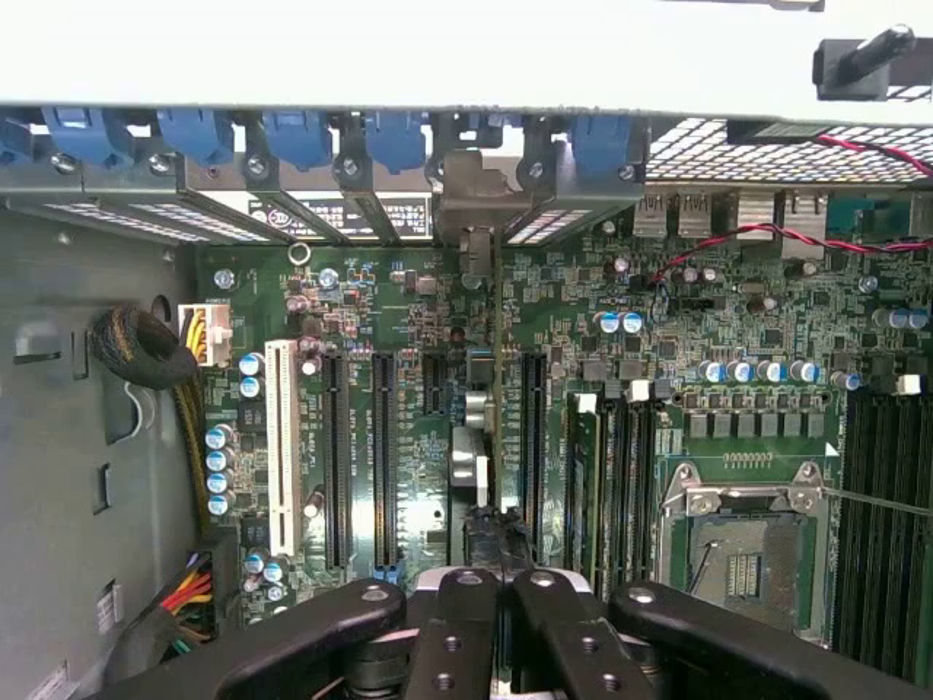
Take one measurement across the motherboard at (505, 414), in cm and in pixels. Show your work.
True size ~ 29.7 cm
Edge pixels: (206, 388), (899, 449)
Size in the image = sqrt((899 - 206)**2 + (449 - 388)**2) = 696 px
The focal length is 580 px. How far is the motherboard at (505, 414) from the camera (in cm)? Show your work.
Distance = focal length * true size / size in the image = 580 * 29.7 / 696 = 24.8 cm
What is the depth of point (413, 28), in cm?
8.3
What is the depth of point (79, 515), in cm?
16.7
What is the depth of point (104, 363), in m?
0.17
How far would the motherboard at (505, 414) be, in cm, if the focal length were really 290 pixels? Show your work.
Distance = focal length * true size / size in the image = 290 * 29.7 / 696 = 12.4 cm
